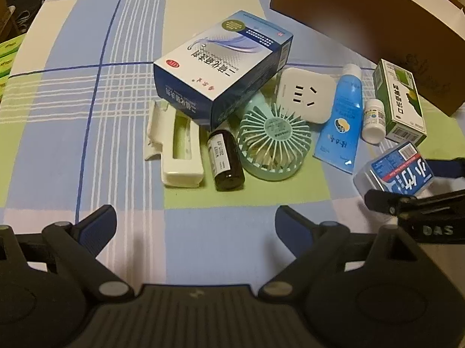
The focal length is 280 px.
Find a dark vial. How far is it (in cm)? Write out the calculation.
Location: (225, 158)
Endpoints: (218, 129), (231, 191)
Apparent size = sqrt((231 - 218)^2 + (191 - 129)^2) = 63 px
Real size ≈ 5.1 cm
Distance from the camera = focal length * real size / apparent size = 280 * 5.1 / 63 = 22.7 cm
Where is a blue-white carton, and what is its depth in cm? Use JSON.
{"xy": [223, 68], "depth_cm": 20.5}
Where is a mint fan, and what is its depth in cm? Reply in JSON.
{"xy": [274, 143], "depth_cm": 21.4}
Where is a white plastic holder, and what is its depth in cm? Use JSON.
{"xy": [177, 147], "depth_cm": 21.7}
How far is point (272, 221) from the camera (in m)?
0.211
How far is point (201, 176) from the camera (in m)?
0.209
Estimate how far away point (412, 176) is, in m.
0.201
